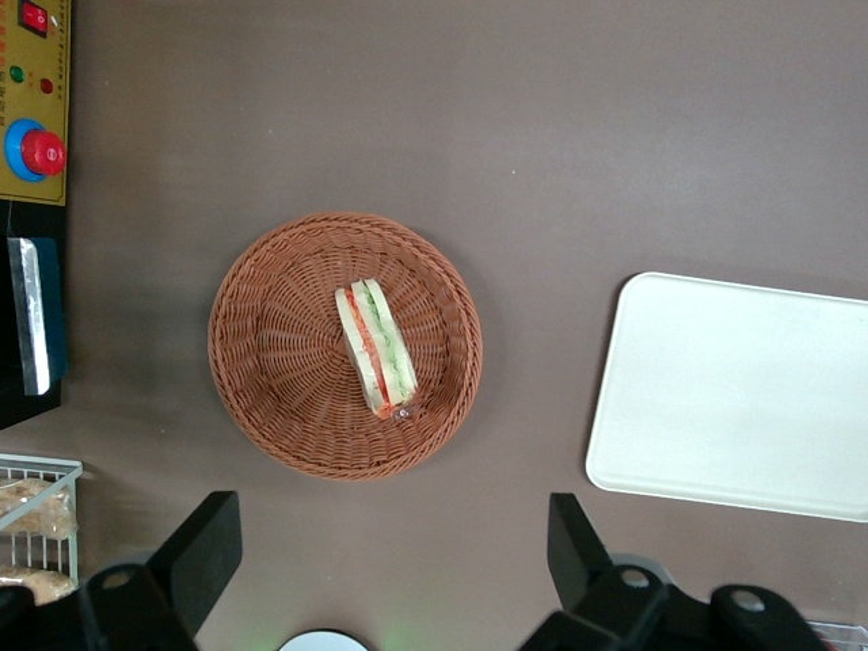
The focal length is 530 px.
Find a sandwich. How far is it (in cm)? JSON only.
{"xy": [375, 342], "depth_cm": 52.3}
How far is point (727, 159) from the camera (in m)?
0.566
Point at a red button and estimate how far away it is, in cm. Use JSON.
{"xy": [44, 152], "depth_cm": 50.1}
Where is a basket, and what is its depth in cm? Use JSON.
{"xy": [281, 366], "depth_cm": 60.7}
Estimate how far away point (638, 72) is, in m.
0.551
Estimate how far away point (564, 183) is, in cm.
57.4
